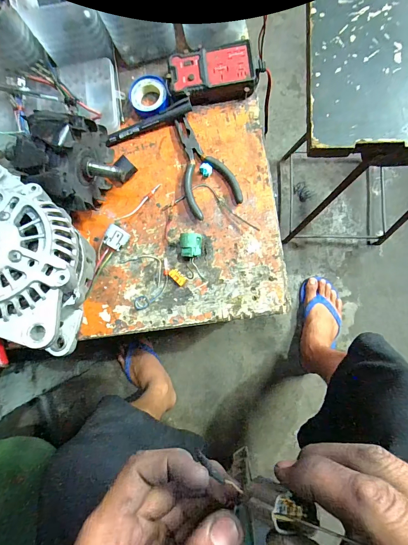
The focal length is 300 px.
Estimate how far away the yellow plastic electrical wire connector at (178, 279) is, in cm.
36.7
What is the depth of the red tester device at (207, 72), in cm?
37.8
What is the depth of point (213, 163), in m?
0.369
